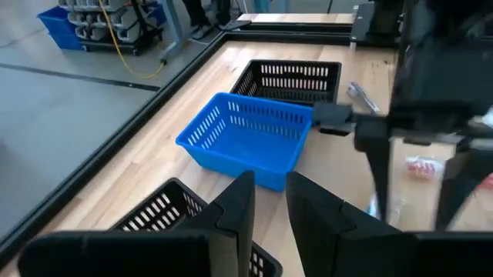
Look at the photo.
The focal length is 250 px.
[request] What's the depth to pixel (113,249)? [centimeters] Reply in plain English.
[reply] Relative to the camera, pixel (113,249) sits at a depth of 3.5 cm.
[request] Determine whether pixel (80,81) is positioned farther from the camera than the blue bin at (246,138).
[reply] Yes.
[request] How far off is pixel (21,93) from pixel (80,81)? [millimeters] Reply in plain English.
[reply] The actual distance between pixel (80,81) and pixel (21,93) is close to 595 mm.
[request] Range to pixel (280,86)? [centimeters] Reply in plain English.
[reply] Looking through the camera, pixel (280,86) is about 44.8 cm away.
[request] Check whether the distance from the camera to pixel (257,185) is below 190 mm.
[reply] No.
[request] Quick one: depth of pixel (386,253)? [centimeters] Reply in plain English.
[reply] The z-distance from the camera to pixel (386,253) is 4.0 cm.
